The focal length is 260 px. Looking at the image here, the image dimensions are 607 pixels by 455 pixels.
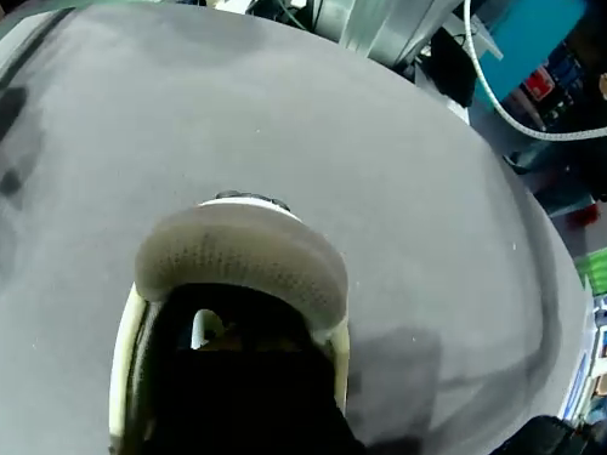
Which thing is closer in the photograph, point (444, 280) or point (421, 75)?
point (444, 280)

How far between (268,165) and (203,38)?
17.5 cm

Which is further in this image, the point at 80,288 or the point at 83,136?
the point at 83,136

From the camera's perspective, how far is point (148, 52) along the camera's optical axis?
18.2 cm

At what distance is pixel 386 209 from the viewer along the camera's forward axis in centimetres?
19.2

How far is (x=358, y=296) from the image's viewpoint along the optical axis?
0.168 meters

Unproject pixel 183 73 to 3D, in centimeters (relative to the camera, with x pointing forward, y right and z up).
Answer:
(18.3, -10.1, 14.1)

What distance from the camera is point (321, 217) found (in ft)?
0.576

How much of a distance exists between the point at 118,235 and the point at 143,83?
14.3 centimetres

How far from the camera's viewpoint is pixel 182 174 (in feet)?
0.522

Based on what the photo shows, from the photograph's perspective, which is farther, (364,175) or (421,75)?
(421,75)

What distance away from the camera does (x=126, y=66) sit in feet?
0.564

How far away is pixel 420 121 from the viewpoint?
23.4cm

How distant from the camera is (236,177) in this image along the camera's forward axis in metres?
0.168

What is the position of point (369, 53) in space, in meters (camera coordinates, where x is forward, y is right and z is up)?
(0.501, 0.176, 0.411)

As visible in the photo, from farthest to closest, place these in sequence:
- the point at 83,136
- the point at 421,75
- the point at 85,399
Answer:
the point at 421,75 > the point at 83,136 > the point at 85,399

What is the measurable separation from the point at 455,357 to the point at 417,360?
0.050m

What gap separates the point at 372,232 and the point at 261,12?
27.98 inches

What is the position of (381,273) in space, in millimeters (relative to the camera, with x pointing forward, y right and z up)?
(177, 57, -32)

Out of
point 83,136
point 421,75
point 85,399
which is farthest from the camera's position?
point 421,75

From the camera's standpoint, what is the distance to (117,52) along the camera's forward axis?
174 millimetres

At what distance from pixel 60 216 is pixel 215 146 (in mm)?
133

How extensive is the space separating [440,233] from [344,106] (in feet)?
0.454
